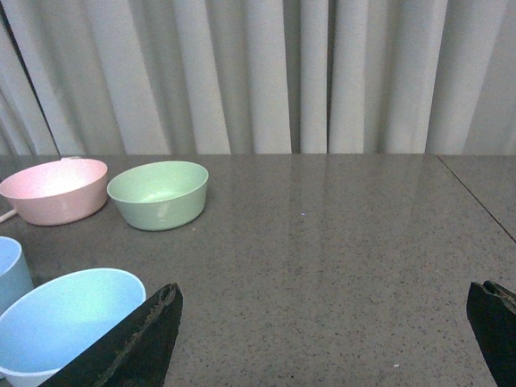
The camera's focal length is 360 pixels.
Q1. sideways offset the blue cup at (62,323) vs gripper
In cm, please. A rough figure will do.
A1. left 15

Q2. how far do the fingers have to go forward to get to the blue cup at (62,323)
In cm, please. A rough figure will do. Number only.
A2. 9

